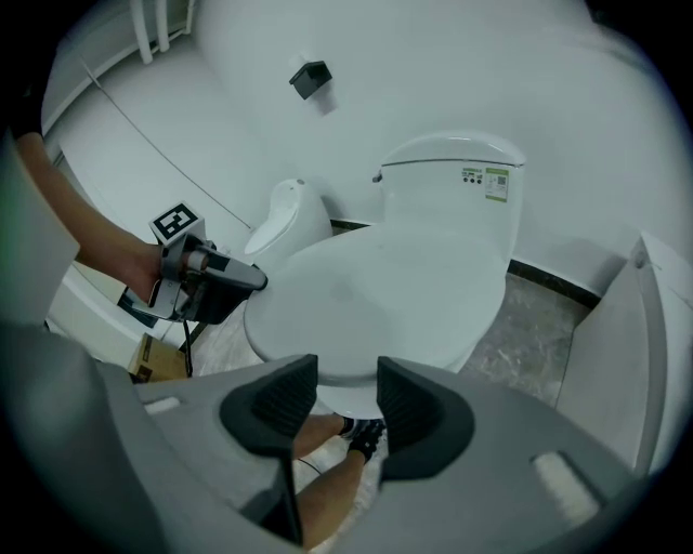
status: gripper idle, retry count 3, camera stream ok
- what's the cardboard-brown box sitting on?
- The brown box is sitting on the floor.
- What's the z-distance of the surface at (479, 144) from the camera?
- 23.1 cm.
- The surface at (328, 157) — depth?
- 93.8 cm.
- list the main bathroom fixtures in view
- A toilet and a urinal
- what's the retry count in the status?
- The retry count is 3.
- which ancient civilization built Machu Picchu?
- The Inca
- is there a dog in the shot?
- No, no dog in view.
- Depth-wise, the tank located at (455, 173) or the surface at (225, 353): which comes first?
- The tank located at (455, 173).
